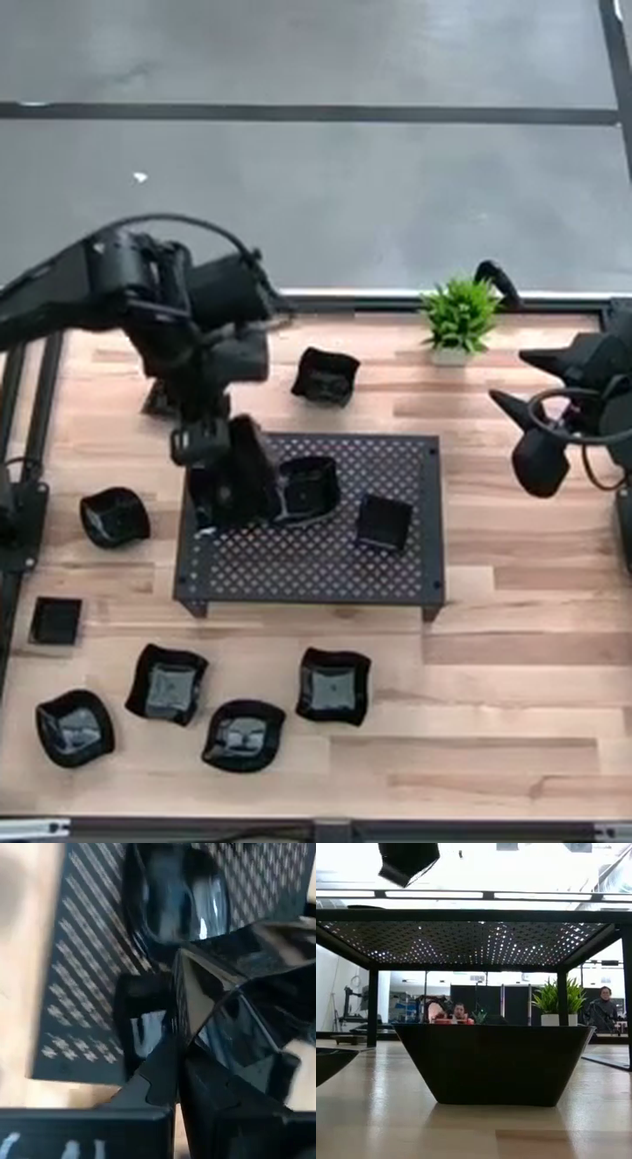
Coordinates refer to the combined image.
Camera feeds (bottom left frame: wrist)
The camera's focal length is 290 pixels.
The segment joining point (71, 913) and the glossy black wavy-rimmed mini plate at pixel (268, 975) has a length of seventeen centimetres.
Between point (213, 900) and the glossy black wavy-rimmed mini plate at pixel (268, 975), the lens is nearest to the glossy black wavy-rimmed mini plate at pixel (268, 975).
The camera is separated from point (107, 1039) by twenty-three centimetres.
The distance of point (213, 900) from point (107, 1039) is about fourteen centimetres.
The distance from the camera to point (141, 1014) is twenty-two centimetres.
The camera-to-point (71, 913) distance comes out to twenty-two centimetres.
